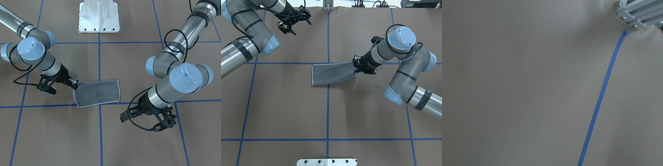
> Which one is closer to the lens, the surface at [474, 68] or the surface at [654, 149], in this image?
surface at [474, 68]
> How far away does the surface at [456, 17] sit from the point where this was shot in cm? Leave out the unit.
24.6
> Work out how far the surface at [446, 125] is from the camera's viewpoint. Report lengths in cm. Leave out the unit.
24.4
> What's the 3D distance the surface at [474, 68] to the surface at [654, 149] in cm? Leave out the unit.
41.0
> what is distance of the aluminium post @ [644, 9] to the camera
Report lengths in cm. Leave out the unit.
29.4
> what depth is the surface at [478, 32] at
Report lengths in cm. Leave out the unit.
25.7
